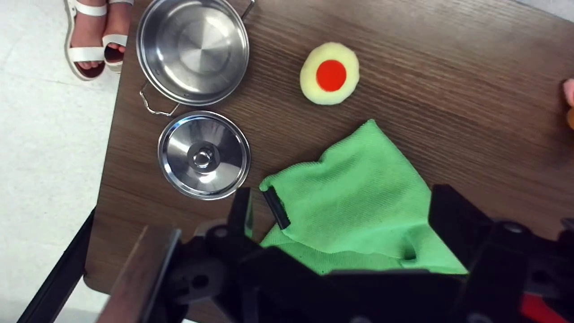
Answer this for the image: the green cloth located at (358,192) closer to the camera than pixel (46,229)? yep
